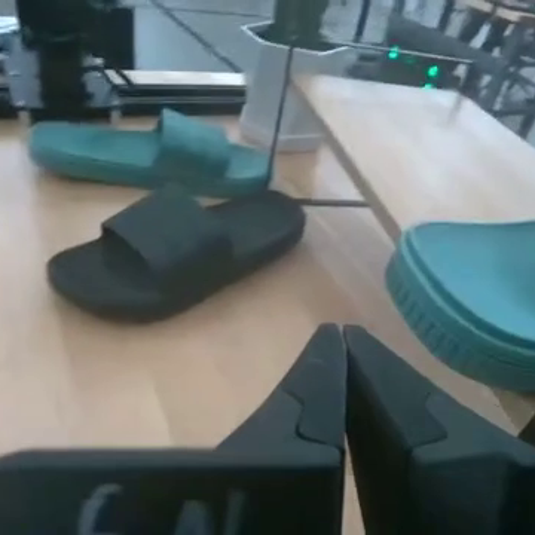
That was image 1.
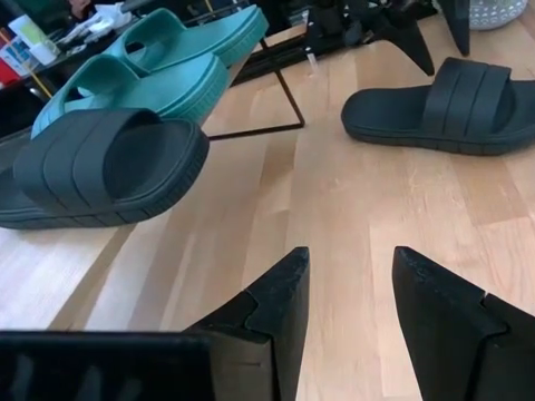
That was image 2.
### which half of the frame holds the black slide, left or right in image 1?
left

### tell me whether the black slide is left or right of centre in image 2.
left

